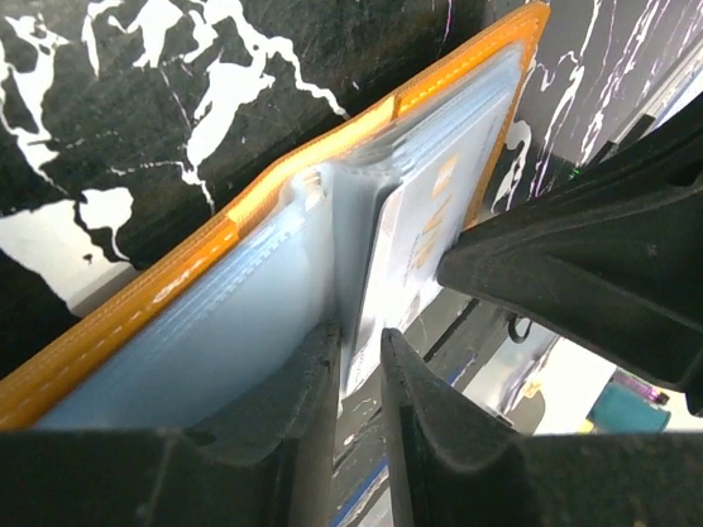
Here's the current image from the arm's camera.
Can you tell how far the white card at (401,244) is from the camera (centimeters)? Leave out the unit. 13.1
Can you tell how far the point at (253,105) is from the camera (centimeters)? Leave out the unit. 8.9
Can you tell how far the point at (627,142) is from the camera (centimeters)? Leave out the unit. 41.0
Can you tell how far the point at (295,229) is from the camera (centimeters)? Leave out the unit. 10.6
